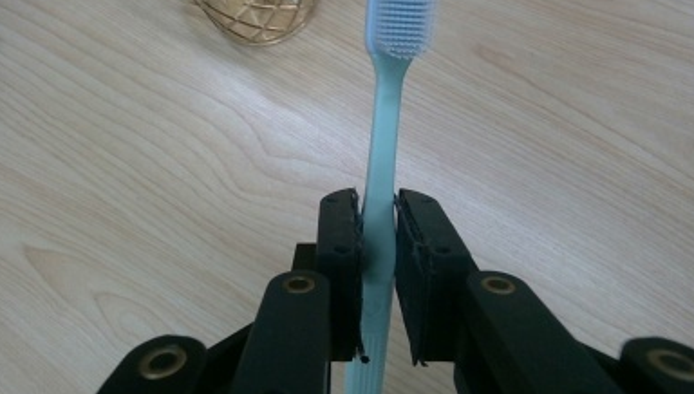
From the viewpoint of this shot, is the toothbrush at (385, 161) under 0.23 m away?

Yes.

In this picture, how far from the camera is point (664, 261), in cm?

18.6 cm or so.

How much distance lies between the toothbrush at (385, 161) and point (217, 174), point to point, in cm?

Somewhere around 15.1 cm.

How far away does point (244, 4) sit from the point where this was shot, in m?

The camera is 0.195 m from point (244, 4).

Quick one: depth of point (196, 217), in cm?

Estimated at 22.0 cm.

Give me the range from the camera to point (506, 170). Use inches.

I'd say 8.0 in.

